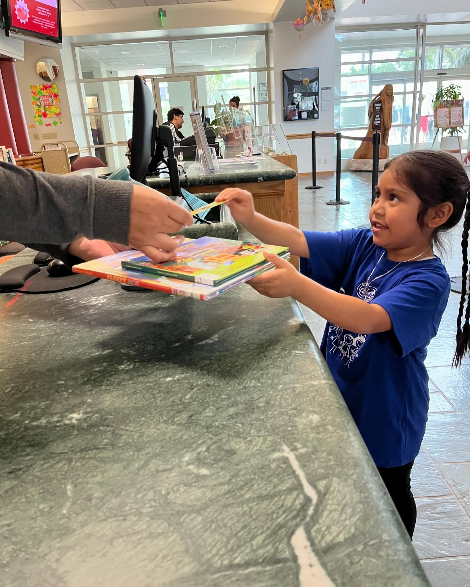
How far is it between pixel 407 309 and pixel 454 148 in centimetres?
1060

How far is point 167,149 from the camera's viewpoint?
1457 millimetres

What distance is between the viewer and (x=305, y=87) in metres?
8.70

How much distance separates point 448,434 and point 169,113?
19.6ft

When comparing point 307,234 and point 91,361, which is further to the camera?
point 307,234

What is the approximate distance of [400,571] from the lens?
0.34m

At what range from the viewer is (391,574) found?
0.34 meters

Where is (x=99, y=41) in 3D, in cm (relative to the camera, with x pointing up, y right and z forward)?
(495, -266, 875)

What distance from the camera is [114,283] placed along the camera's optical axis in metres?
1.08

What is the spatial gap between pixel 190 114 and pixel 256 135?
2.47 meters

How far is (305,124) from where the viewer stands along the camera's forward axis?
9070 millimetres

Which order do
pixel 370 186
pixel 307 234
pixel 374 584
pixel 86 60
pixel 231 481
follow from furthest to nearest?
1. pixel 86 60
2. pixel 370 186
3. pixel 307 234
4. pixel 231 481
5. pixel 374 584

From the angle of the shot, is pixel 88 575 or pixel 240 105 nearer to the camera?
pixel 88 575

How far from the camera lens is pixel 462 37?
9.80 meters

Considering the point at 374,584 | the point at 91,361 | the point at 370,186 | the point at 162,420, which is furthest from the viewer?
the point at 370,186

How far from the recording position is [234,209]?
1.15m

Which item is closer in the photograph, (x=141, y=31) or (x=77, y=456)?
(x=77, y=456)

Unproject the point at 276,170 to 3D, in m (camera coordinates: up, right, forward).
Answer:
(0.58, 0.19, 2.08)

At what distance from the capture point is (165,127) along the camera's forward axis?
1.51 meters

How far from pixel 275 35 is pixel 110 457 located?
30.9 feet

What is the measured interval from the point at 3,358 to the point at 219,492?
49cm

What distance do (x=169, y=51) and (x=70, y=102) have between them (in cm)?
225

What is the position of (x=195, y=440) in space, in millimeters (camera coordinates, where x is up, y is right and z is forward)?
(-164, -45, 499)
